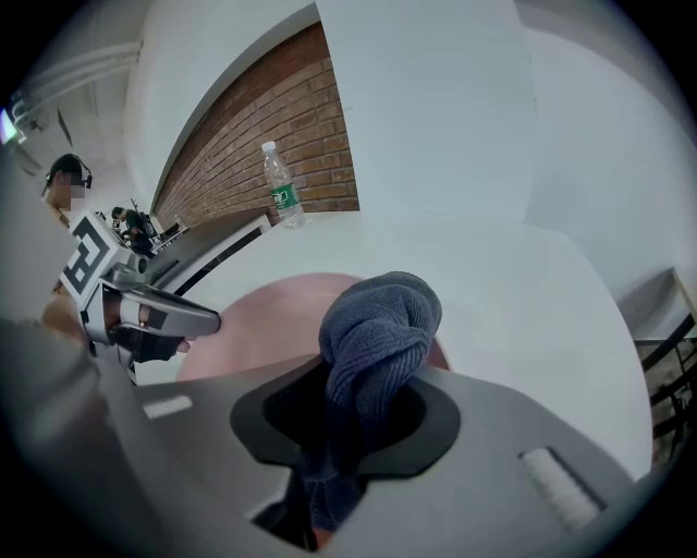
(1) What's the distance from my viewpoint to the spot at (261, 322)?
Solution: about 18.3cm
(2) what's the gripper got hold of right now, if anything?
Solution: a bunched dark blue cloth
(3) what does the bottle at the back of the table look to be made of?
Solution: clear plastic
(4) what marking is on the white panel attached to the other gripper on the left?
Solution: It has a black and white square fiducial-style marker on it.
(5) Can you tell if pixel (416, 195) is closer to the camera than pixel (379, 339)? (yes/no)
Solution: no
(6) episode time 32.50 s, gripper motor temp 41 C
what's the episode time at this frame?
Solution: The episode time is 32.50 s.
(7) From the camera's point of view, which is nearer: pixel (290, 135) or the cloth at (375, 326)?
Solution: the cloth at (375, 326)
